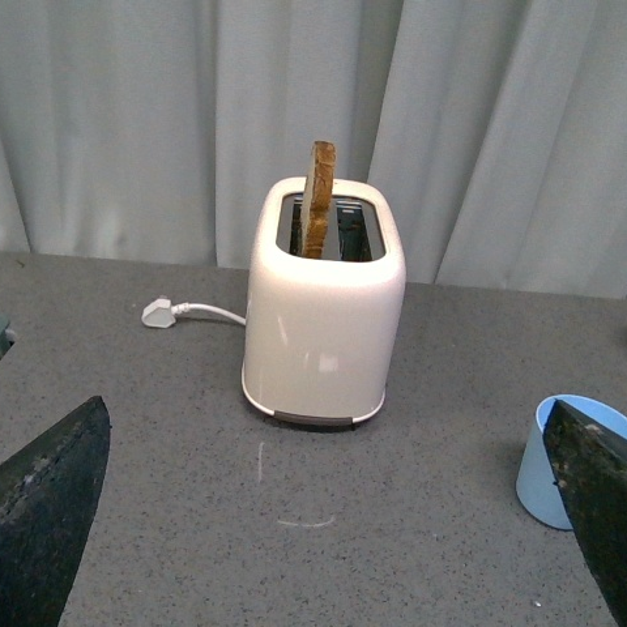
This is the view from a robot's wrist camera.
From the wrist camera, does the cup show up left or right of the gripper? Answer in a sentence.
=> The lateral correction needed for the cup is to the right.
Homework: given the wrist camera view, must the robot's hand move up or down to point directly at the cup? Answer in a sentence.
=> Per the wrist feed, pointing the jaws at the cup needs a move down.
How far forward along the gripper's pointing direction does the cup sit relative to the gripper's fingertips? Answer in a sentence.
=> In the pointing direction, the distance still to close between the jaws and the cup is 202 millimetres.
